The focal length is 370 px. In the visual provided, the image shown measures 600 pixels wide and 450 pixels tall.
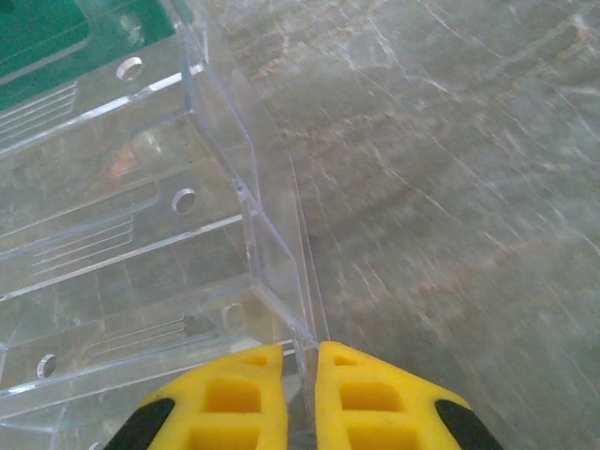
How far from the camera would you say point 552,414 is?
3.75 inches

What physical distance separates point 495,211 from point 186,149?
121 millimetres

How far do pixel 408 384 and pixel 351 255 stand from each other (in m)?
0.06

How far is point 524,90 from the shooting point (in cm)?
12.9

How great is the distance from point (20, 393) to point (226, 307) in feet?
0.29

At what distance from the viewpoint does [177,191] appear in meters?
0.15

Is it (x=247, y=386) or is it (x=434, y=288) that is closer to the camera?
(x=247, y=386)

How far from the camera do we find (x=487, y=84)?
0.13 m

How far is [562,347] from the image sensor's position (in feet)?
0.33

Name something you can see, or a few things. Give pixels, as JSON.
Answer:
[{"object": "clear plastic compartment tray", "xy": [112, 187]}, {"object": "dark green card", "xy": [56, 37]}]

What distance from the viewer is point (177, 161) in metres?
0.15

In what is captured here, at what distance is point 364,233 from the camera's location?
0.13m

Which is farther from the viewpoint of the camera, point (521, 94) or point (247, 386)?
point (521, 94)

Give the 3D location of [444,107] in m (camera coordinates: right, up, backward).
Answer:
(0.052, 0.043, -0.136)

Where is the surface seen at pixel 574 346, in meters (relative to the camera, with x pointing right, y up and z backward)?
(0.074, -0.034, -0.099)

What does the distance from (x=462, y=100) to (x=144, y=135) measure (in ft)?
0.44

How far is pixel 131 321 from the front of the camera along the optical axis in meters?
0.14
